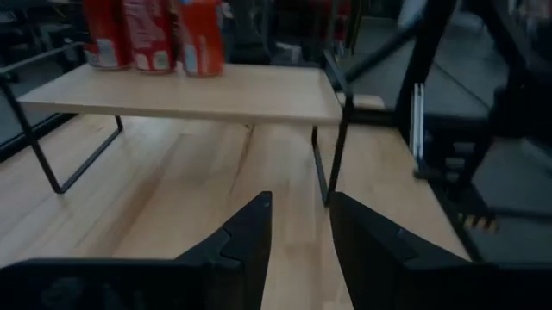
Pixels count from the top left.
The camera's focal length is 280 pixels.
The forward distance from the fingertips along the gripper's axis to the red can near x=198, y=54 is 0.34 m.
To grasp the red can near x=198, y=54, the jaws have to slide left.
